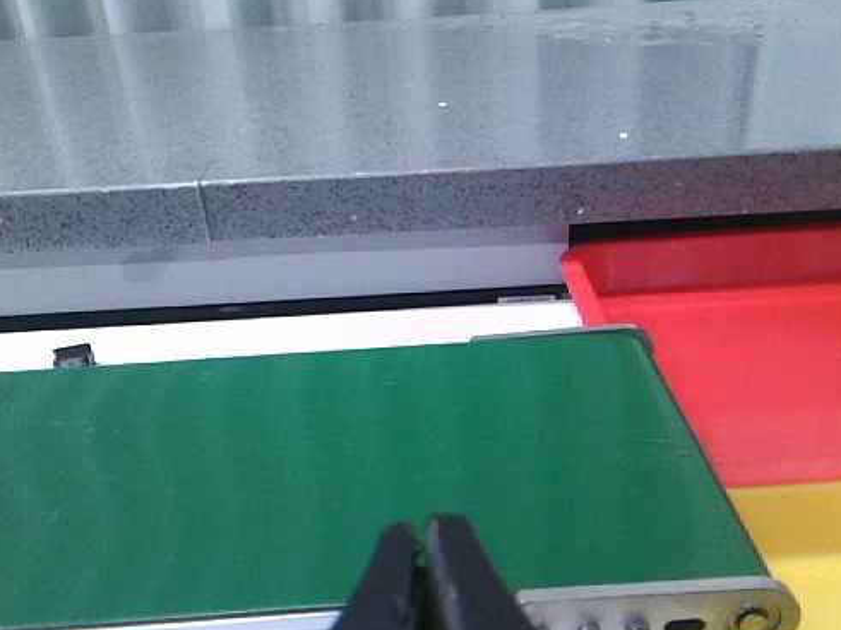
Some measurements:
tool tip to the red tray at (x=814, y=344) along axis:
35.7 centimetres
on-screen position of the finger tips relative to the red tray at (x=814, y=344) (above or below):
Below
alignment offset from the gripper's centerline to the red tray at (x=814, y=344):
Right by 21.8 centimetres / down by 9.2 centimetres
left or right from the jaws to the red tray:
Right
